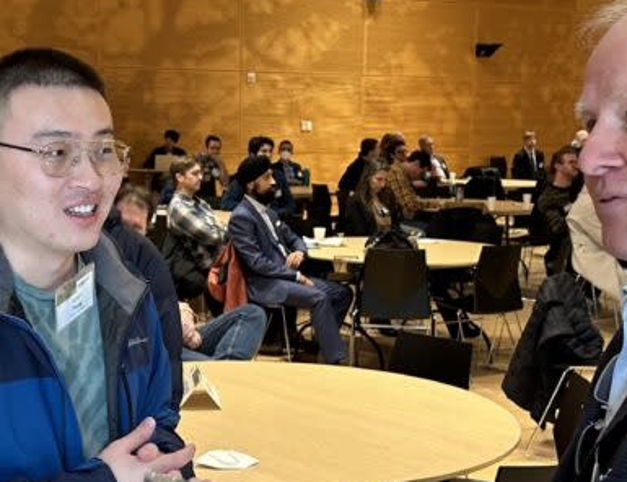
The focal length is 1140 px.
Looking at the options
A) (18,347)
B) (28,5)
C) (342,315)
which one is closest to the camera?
(18,347)

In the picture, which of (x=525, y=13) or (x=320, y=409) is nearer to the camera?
(x=320, y=409)

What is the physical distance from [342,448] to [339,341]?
432 centimetres

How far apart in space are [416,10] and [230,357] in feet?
43.1

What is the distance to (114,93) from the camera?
613 inches

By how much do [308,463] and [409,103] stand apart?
15392 millimetres

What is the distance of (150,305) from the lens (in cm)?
220

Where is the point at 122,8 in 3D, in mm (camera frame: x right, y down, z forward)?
(-2542, -3100, 15672)

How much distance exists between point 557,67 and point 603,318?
10.4 metres

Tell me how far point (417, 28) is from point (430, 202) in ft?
22.3

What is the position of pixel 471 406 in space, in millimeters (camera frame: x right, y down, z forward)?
(505, 529, 3613)

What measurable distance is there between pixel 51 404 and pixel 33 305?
0.68 feet

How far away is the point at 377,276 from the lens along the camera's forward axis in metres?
7.30

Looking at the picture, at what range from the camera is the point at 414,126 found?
18.1 meters

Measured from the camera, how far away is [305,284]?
7732 millimetres

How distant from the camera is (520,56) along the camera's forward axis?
19171 millimetres

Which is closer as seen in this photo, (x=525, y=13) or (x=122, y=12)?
(x=122, y=12)

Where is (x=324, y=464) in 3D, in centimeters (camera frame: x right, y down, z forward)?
(3, 59, 297)

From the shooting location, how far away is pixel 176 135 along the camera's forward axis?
1569 centimetres

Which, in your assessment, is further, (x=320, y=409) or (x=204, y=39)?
(x=204, y=39)

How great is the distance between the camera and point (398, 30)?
58.5 feet

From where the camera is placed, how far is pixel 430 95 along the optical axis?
719 inches

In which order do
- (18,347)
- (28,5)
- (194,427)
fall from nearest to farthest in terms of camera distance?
(18,347), (194,427), (28,5)
